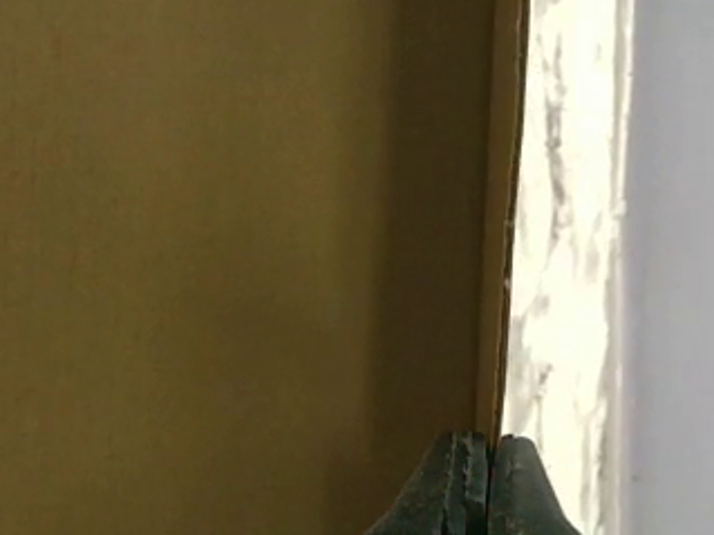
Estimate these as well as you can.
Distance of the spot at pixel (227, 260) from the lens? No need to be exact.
Approx. 20 centimeters
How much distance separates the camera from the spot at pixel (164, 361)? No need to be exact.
Approx. 20 centimeters
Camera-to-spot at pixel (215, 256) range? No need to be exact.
Approx. 20 centimeters
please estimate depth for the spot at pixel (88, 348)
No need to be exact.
Approx. 20 centimeters
